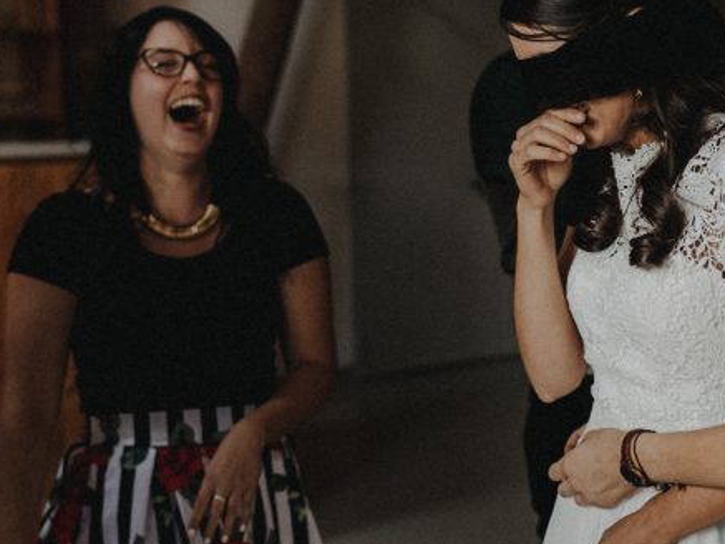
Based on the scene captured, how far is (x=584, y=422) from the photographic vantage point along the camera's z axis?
2.33 metres

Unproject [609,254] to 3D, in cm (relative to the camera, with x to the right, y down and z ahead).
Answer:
(33, -2, 179)

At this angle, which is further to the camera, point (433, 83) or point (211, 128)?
point (433, 83)

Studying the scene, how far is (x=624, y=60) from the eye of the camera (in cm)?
167

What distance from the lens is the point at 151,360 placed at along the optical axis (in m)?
2.27

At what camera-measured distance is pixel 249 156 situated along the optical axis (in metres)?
2.46

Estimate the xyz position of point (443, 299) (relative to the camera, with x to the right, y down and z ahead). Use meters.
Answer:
(0.47, 0.16, 7.82)

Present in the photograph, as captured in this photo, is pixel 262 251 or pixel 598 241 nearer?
pixel 598 241

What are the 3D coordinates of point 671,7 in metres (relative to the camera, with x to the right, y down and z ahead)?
(0.39, -0.34, 1.70)

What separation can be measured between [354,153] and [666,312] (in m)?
5.85

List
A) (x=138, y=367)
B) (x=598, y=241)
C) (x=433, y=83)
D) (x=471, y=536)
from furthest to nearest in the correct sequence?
(x=433, y=83) > (x=471, y=536) > (x=138, y=367) > (x=598, y=241)

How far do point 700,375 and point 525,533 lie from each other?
130 inches

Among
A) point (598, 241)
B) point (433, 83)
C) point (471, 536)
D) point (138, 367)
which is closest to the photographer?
point (598, 241)

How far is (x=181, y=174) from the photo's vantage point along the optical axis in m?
2.38

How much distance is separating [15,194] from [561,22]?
3.18 meters

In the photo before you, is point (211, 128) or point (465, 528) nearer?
point (211, 128)

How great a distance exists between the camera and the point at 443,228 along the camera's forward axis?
7797mm

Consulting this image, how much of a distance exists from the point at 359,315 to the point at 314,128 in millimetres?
1046

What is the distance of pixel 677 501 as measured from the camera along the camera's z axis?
1617mm

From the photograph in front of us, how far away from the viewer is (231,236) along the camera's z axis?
237 cm

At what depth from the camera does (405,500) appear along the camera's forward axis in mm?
5386

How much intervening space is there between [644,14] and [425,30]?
6110 millimetres

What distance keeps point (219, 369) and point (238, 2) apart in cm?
492
